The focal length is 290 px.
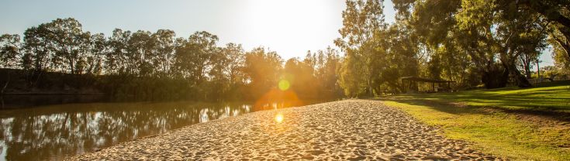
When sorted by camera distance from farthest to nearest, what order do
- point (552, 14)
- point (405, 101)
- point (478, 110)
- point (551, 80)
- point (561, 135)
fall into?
point (551, 80) > point (405, 101) > point (478, 110) > point (552, 14) > point (561, 135)

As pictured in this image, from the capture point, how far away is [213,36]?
261ft

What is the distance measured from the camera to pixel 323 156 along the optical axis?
8.30m

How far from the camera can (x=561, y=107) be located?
12.8 meters

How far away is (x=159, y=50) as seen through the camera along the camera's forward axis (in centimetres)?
7325

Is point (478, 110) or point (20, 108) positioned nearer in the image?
point (478, 110)

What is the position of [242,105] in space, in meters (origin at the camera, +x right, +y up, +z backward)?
(-7.39, -4.37, -49.47)

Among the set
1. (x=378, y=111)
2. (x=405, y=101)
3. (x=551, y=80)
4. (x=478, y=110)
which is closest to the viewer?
(x=478, y=110)

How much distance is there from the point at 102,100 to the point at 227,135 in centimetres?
5531

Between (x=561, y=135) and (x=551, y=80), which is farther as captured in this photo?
(x=551, y=80)

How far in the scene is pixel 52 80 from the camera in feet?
243

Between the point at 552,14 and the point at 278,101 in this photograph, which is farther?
the point at 278,101

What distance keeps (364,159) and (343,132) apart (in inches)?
178

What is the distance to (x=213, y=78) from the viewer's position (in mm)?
76375

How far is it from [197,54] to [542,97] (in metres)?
69.1

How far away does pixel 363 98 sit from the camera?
143ft

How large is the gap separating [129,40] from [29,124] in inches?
2208

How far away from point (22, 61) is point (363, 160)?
289 feet

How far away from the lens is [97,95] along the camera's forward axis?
73.4 metres

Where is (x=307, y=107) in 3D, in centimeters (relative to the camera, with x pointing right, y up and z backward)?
(222, -272, -2817)

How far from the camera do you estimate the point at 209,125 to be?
19094mm

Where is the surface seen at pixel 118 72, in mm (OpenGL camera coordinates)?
(-42625, 2082, -73000)

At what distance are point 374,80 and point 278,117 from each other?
1529 inches
